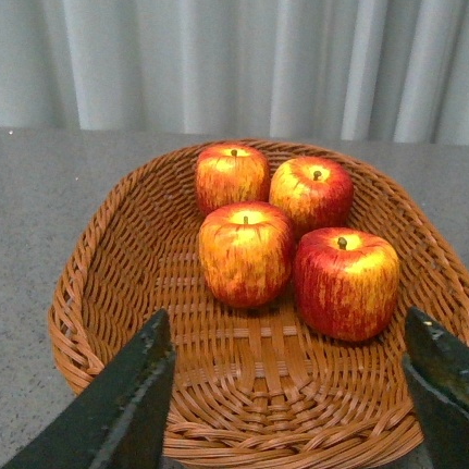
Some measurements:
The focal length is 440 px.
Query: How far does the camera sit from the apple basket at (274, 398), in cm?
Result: 23.9 centimetres
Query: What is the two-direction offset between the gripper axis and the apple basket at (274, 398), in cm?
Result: right by 1.1 centimetres, down by 13.4 centimetres
